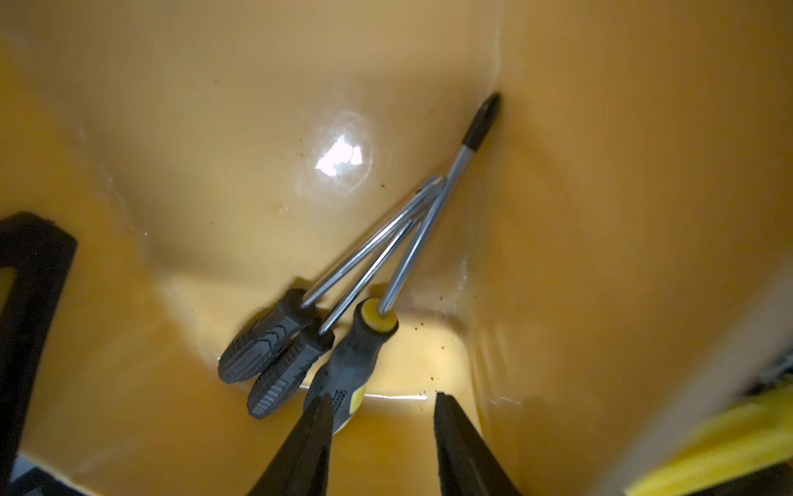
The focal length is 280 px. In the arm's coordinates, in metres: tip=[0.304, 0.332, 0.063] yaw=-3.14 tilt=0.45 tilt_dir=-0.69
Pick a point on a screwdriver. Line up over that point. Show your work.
Screwdriver: pixel (260, 342)
Spot straight below the gripper: (417, 349)
Gap right in the picture ~ -0.066 m
Gap up in the picture ~ 0.005 m
Picture right, in the arm's axes = (cos(yaw), sin(yaw)) = (cos(-3.14), sin(-3.14)) = (-1.000, -0.002)
Picture up, in the arm's axes = (-sin(yaw), cos(yaw)) = (0.002, -1.000)
Move = gap right * picture right + gap up * picture up = -0.066 * (-1.000, -0.002) + 0.005 * (0.002, -1.000) = (0.066, -0.005) m
Target = tip + move = (0.304, 0.332) + (0.066, -0.005) = (0.370, 0.327) m
Length of the move = sqrt(0.066**2 + (-0.005)**2) = 0.066 m
Lined up to begin with (within 0.02 m)? 0.066 >= 0.02, so no
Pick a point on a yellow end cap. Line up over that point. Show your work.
Yellow end cap: pixel (381, 324)
Spot straight below the gripper: (417, 349)
Gap right in the picture ~ -0.011 m
Gap up in the picture ~ 0.018 m
Picture right, in the arm's axes = (cos(yaw), sin(yaw)) = (cos(-3.14), sin(-3.14)) = (-1.000, -0.002)
Picture up, in the arm's axes = (-sin(yaw), cos(yaw)) = (0.002, -1.000)
Move = gap right * picture right + gap up * picture up = -0.011 * (-1.000, -0.002) + 0.018 * (0.002, -1.000) = (0.011, -0.018) m
Target = tip + move = (0.304, 0.332) + (0.011, -0.018) = (0.315, 0.314) m
Length of the move = sqrt(0.011**2 + (-0.018)**2) = 0.021 m
Lined up to begin with (within 0.02 m)? 0.021 >= 0.02, so no
